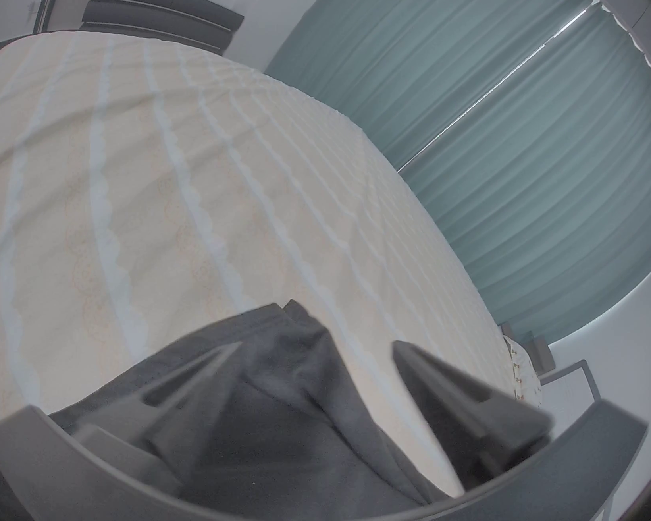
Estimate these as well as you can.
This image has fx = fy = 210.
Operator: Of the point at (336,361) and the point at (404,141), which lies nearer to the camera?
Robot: The point at (336,361), I think.
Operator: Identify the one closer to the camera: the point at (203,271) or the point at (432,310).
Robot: The point at (203,271) is nearer the lens.
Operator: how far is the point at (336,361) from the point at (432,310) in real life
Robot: It's about 29.8 cm.
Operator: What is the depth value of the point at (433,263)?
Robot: About 55.6 cm.
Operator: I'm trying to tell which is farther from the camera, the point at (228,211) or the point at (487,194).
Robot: It would be the point at (487,194).
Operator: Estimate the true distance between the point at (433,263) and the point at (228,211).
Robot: 55.3 cm or so.
